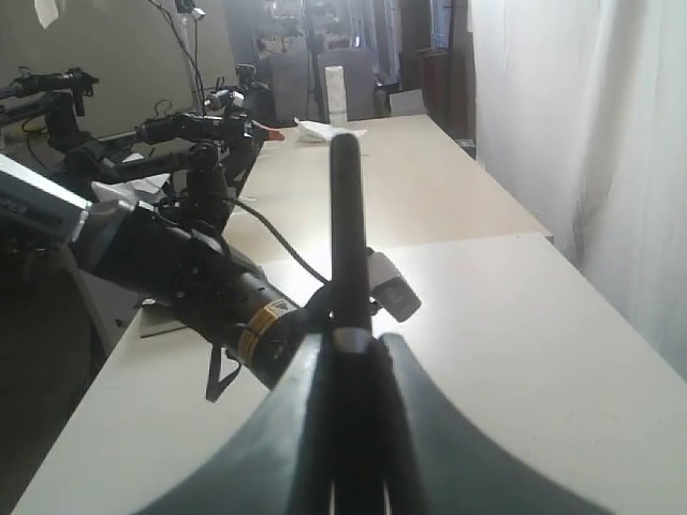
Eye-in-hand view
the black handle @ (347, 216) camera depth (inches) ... 5.1
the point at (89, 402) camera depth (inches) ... 28.3
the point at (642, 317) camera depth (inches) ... 37.5
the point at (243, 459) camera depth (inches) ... 2.9
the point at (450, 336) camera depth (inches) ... 30.3
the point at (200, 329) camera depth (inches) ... 15.9
